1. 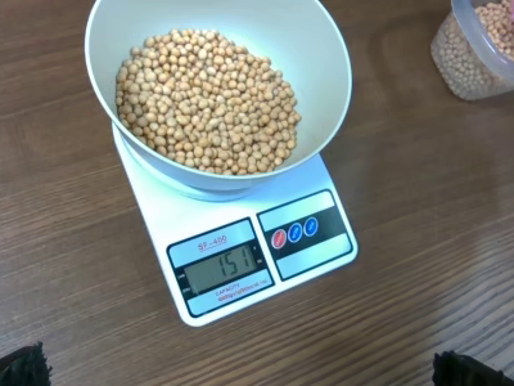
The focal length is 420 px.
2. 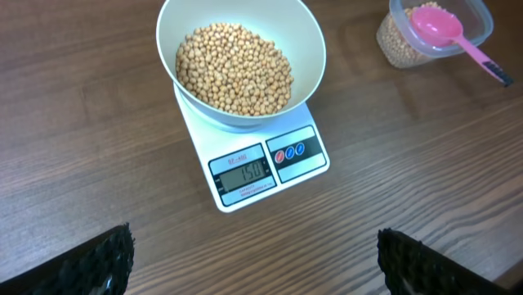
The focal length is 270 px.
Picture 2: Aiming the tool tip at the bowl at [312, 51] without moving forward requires 5.6 cm right and 3.9 cm up.
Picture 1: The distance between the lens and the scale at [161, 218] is 30.3 cm.
